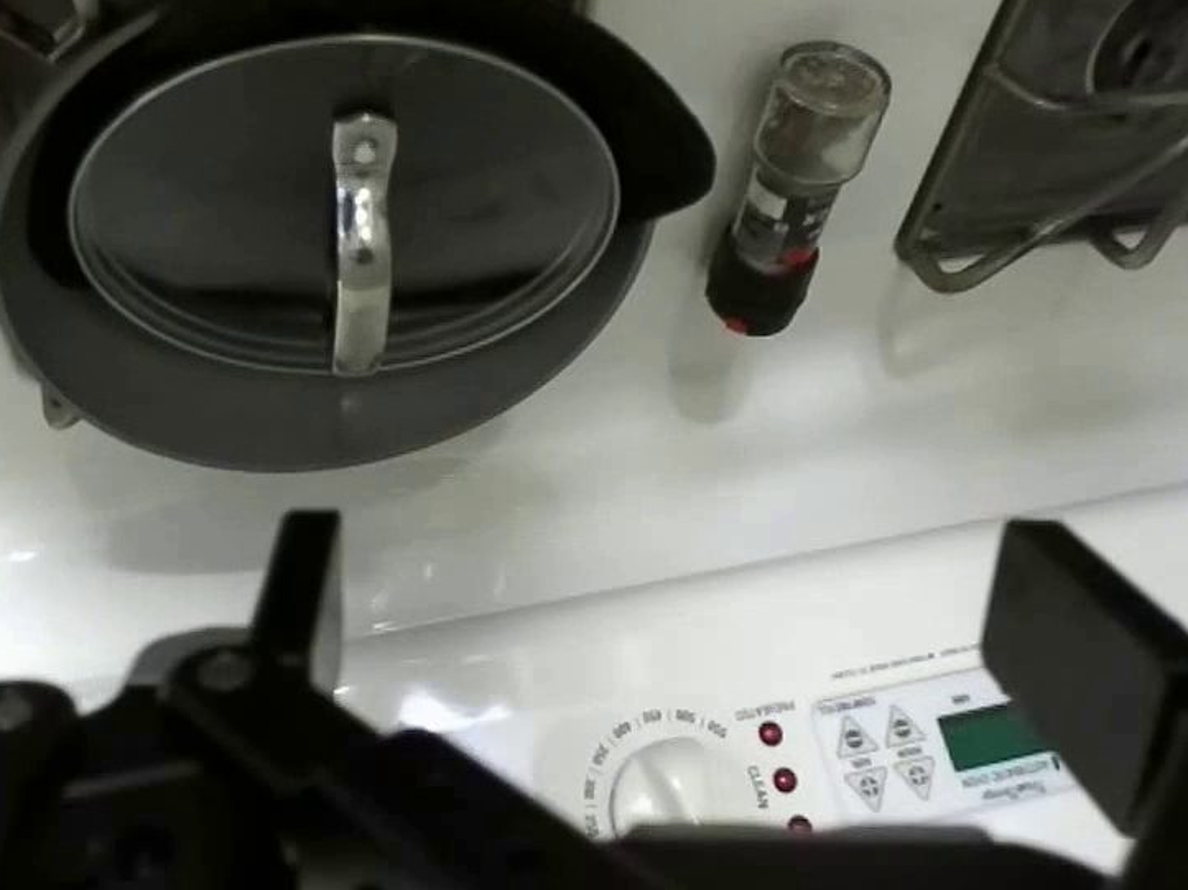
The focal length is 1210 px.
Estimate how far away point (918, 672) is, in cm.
57.7
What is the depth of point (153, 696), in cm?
11.7
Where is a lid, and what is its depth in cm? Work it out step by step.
Pixel: (343, 198)
Endpoints: (75, 246), (613, 163)
Apparent size = sqrt((613 - 75)^2 + (246 - 163)^2) = 544 px
True size ≈ 16.4 cm
Distance from the camera = focal length * true size / apparent size = 1210 * 16.4 / 544 = 36.5 cm
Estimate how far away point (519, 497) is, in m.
0.612
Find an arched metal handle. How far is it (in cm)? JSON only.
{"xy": [366, 137], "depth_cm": 32.3}
